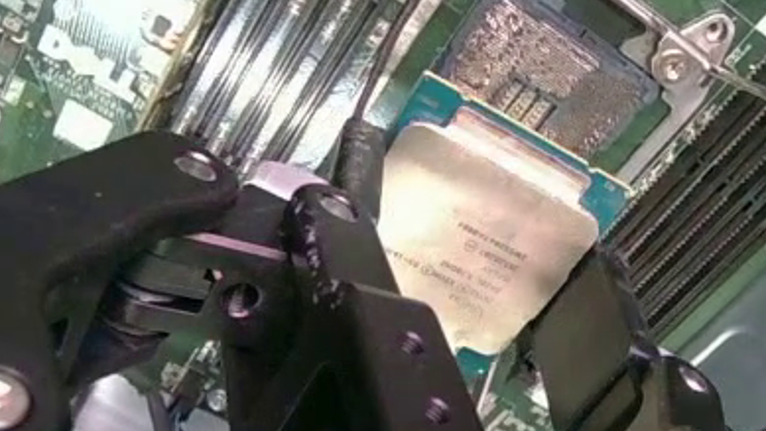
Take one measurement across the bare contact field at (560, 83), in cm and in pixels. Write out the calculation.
Actual size ≈ 5.2 cm
Edges: (465, 20), (629, 129)
Apparent size = √((629 - 465)² + (129 - 20)²) = 197 px
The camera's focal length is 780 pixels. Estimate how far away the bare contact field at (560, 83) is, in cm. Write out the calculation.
Distance = focal length × actual size / apparent size = 780 × 5.2 / 197 = 20.6 cm
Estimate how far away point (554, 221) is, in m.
0.143
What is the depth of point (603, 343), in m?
0.133
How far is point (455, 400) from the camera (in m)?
0.081
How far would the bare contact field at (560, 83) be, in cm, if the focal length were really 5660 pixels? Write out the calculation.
Distance = focal length × actual size / apparent size = 5660 × 5.2 / 197 = 149.4 cm
